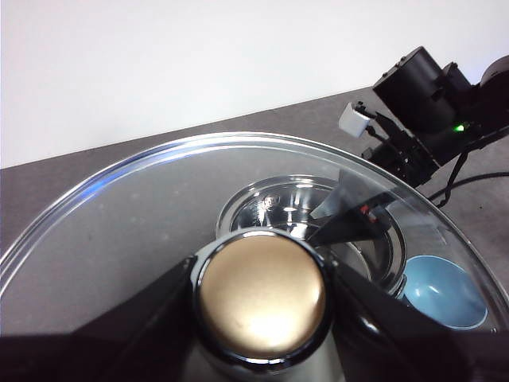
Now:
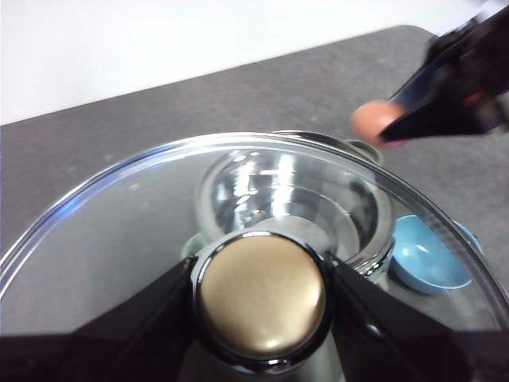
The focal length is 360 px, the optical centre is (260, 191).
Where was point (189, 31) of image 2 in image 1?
[211, 81]
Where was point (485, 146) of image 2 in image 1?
[494, 193]
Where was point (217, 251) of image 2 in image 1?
moved
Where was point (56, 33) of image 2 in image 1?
[91, 79]
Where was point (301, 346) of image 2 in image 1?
moved
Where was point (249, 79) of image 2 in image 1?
[265, 125]
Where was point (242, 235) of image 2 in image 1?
moved
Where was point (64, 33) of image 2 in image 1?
[99, 80]
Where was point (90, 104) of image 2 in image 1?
[116, 144]
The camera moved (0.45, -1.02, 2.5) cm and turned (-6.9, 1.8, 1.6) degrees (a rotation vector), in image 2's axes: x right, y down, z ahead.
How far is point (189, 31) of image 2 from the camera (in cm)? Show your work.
Match in image 1: (211, 81)
Lens distortion: small
With the camera's turn undone = (211, 81) rotated by (6.9, -1.8, -1.6) degrees = (193, 33)
Shift in x = 193 - 189 = 4 px, too small to triangulate
Depth ≈ 80.4 cm
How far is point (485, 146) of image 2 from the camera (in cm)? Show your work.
Match in image 1: (494, 193)
Lens distortion: small
With the camera's turn undone = (494, 193) rotated by (6.9, -1.8, -1.6) degrees = (479, 144)
Shift in x = 479 - 485 = -6 px, too small to triangulate
Depth ≈ 70.6 cm
